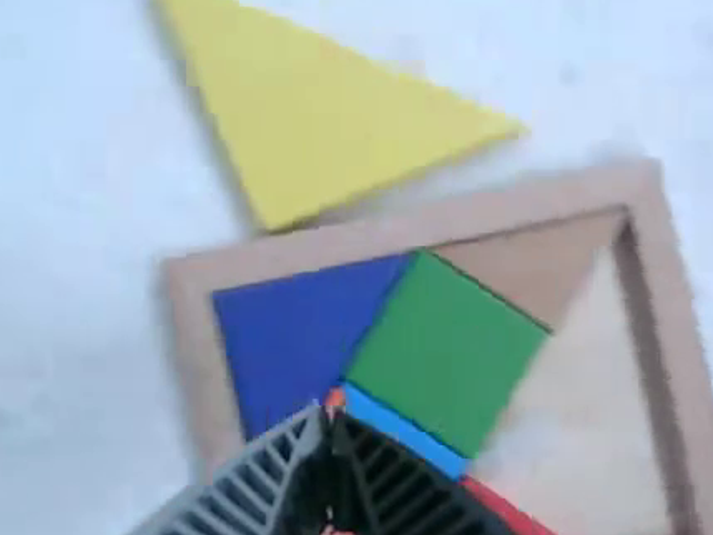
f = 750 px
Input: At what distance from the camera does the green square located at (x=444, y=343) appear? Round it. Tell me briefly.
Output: Depth: 7 inches.
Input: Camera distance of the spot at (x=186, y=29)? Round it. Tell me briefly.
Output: Estimated at 7 inches.
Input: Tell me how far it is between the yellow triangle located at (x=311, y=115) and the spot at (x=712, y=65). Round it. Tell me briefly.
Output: Close to 4 inches.
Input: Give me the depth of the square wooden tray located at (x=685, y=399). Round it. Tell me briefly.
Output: Roughly 7 inches.
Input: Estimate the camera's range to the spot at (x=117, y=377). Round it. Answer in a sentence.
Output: It's 7 inches away.
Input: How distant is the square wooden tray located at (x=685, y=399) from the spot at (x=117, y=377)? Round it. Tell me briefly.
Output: Roughly 5 inches in a straight line.
